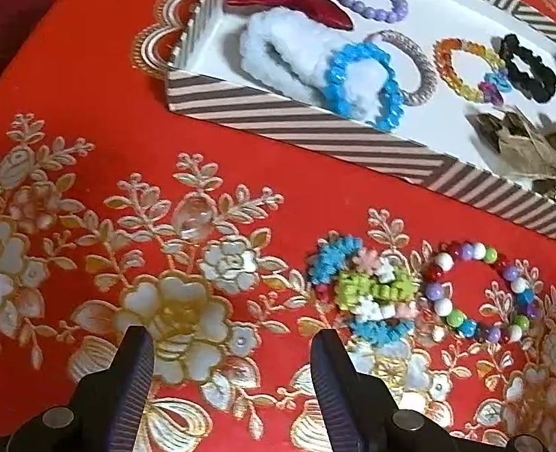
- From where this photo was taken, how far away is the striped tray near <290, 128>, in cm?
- 20.9 cm.
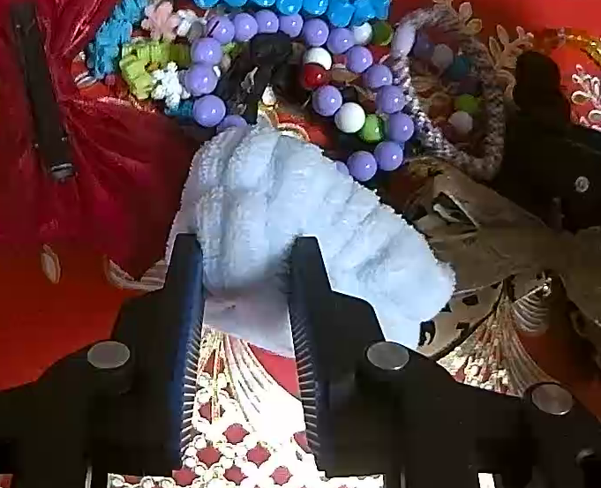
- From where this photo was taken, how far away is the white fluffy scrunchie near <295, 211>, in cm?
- 12.1 cm.
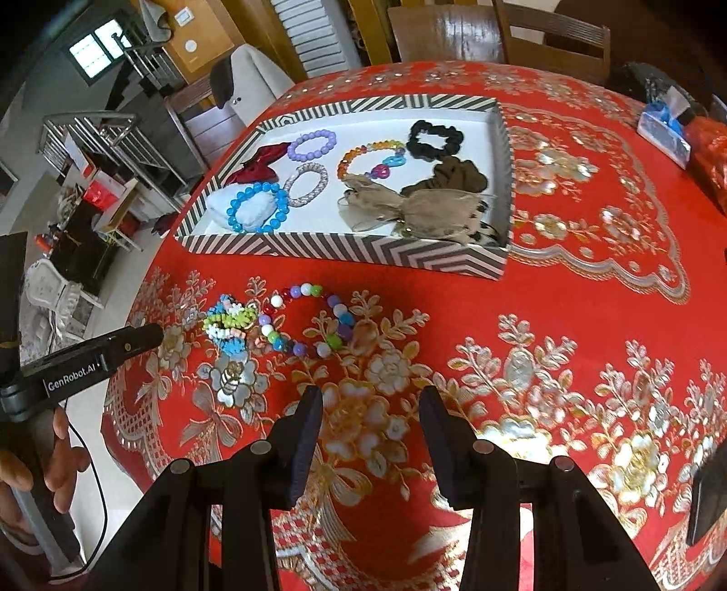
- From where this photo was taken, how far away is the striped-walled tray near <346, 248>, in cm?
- 18.9 cm.
